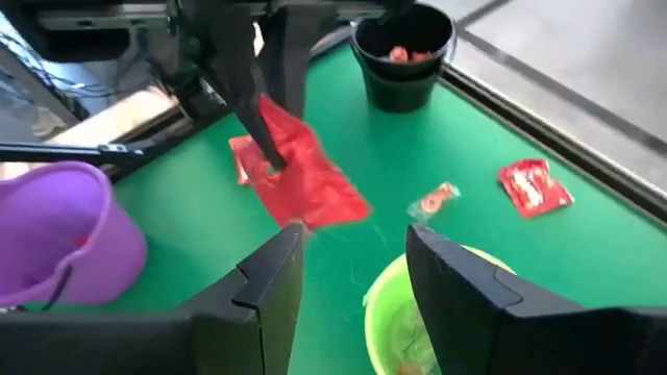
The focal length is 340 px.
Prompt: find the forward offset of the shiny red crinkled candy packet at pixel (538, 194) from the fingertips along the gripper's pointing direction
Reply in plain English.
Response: For the fingertips to be even with the shiny red crinkled candy packet at pixel (538, 194), the arm must advance 31.7 cm.

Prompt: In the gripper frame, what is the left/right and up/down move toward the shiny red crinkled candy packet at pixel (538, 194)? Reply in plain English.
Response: In the end effector's frame, pointing the fingers straight at the shiny red crinkled candy packet at pixel (538, 194) calls for a shift of 26.3 cm right and 11.1 cm down.

